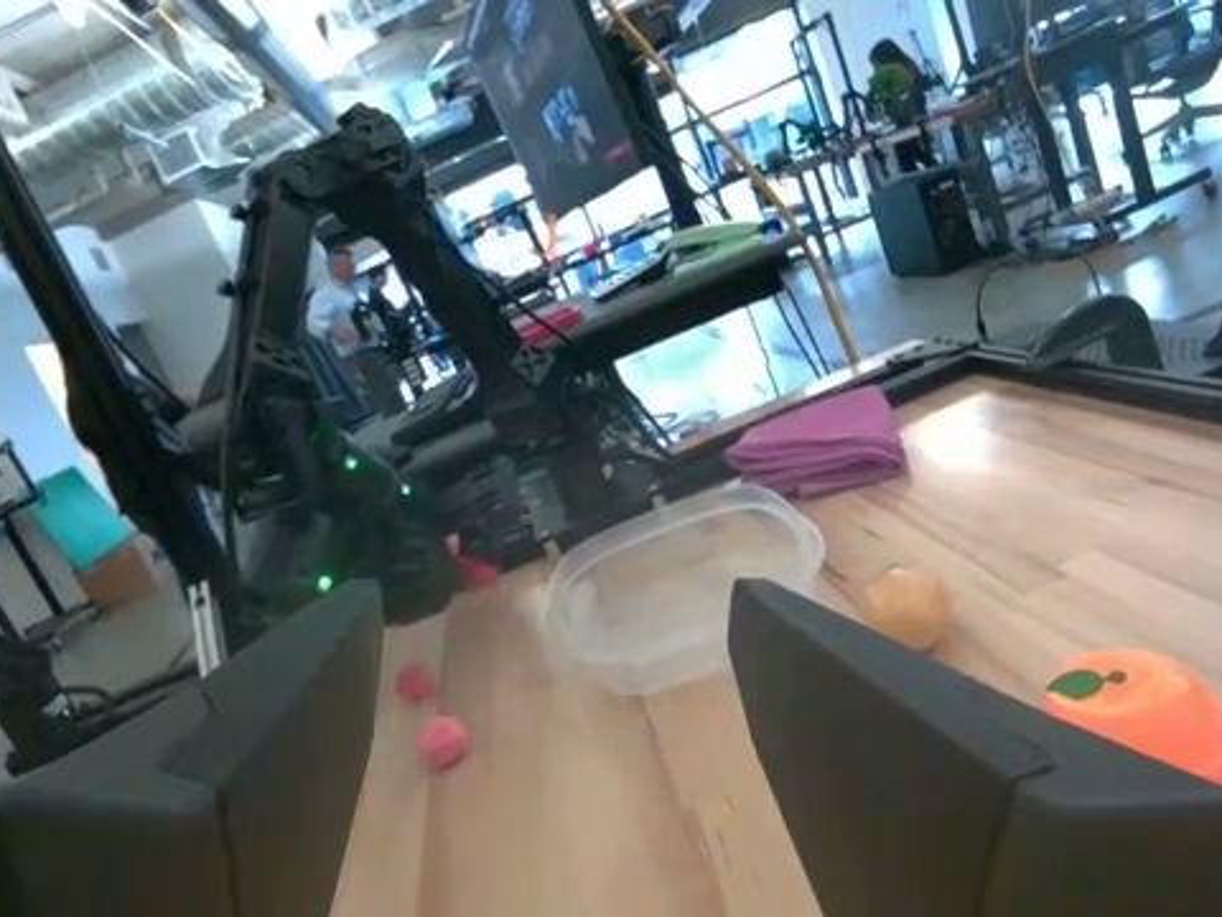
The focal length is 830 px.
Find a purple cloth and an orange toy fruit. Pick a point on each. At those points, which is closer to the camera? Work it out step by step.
Purple cloth: at (821, 449), depth ~ 65.1 cm
Orange toy fruit: at (1126, 691), depth ~ 28.3 cm
Comparison: 28.3 < 65.1
Answer: orange toy fruit
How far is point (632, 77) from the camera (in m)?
1.043
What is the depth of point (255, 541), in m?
0.531
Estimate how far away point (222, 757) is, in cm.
6.1
